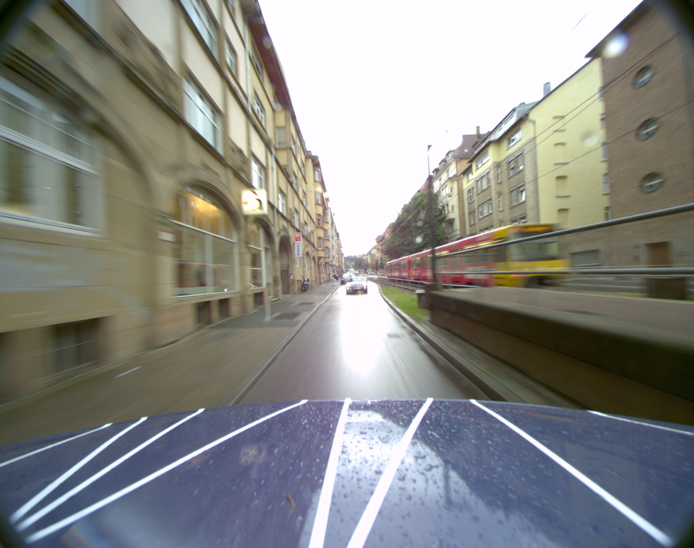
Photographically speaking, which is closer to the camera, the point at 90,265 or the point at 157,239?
the point at 90,265

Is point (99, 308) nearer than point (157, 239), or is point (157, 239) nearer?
point (99, 308)

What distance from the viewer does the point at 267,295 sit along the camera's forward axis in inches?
501

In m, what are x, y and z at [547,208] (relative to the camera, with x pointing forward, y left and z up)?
(24.16, -19.78, 6.71)

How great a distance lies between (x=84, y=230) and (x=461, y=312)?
740 centimetres

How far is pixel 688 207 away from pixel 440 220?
95.0 feet

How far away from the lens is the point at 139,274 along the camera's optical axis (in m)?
4.97

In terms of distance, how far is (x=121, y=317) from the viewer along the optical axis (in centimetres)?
456

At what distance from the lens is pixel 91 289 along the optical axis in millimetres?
4040

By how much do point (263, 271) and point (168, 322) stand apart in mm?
7186

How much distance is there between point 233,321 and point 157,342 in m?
3.49

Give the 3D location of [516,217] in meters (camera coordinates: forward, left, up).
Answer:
(27.07, -18.69, 6.57)

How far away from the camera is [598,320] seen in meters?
3.10

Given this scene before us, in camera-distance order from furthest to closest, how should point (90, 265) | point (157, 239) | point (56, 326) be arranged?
point (157, 239) > point (90, 265) > point (56, 326)

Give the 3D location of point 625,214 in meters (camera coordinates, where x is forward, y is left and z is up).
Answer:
(16.41, -18.64, 4.20)

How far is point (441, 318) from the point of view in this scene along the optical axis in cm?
577

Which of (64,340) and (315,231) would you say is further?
(315,231)

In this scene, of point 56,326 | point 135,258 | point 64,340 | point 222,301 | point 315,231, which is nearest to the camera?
point 56,326

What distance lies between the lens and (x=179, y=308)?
19.9 ft

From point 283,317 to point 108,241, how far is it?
5.65m

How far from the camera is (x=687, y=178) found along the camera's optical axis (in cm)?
1333

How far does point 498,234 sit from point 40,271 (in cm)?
1459

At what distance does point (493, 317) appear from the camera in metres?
3.57
